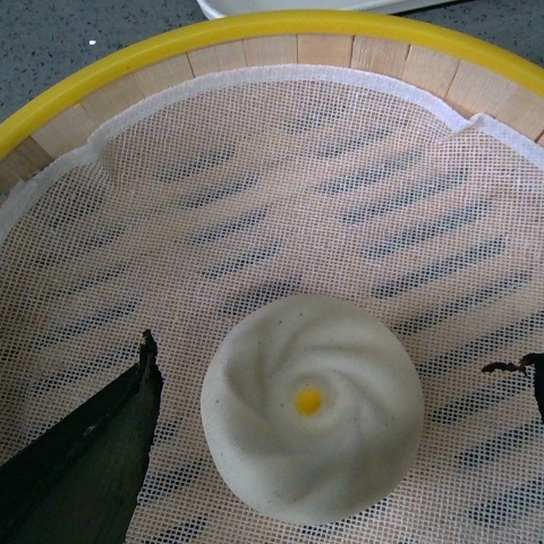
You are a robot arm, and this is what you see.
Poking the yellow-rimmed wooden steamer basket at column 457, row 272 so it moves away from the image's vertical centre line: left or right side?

Left.

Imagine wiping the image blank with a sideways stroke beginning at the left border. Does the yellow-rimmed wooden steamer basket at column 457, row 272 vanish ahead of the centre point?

No.

